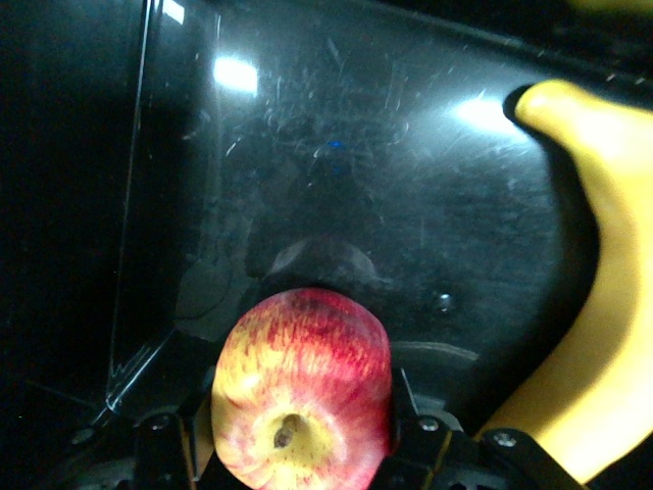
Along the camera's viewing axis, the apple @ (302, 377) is 12.4 cm out.
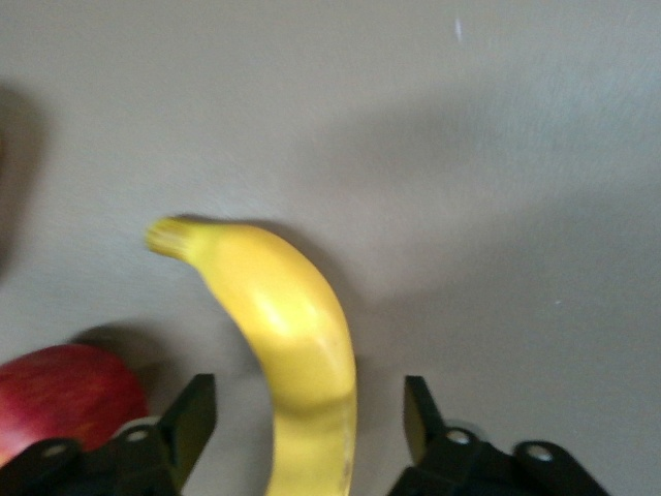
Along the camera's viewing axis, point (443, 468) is 9.3 cm out.
